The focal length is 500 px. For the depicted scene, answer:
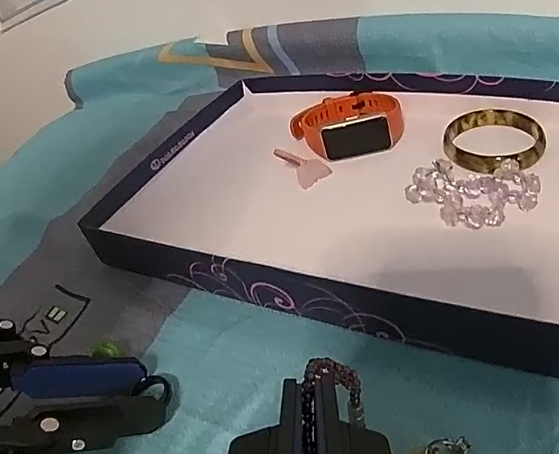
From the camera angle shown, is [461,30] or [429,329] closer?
[429,329]

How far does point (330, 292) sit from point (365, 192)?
0.10m

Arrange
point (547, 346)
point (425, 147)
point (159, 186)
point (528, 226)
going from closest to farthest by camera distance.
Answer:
1. point (547, 346)
2. point (528, 226)
3. point (425, 147)
4. point (159, 186)

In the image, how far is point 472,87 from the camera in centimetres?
28.8

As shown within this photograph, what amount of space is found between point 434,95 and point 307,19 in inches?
6.99

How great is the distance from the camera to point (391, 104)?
1.026 feet

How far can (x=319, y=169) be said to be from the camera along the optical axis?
297 millimetres

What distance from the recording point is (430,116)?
0.31 m

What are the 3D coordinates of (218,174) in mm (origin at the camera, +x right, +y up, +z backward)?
(-41, 36, -332)

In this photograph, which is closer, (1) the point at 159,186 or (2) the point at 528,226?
(2) the point at 528,226

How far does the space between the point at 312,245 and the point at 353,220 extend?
0.084 feet

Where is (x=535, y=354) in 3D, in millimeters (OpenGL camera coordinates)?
(89, -43, -150)

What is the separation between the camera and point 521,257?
0.20 metres

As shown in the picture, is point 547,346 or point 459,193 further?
point 459,193

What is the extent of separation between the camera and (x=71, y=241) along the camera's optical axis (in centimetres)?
33.1

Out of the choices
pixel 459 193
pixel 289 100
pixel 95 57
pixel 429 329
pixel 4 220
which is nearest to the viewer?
pixel 429 329

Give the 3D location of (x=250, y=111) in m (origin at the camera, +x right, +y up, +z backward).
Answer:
(-0.024, 0.093, -0.386)

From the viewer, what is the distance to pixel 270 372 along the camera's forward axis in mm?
197

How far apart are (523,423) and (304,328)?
0.10 metres

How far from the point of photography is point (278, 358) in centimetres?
20.2

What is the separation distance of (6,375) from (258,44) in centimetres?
37.0

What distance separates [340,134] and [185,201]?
4.24 inches

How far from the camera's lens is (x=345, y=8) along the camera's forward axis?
15.81 inches
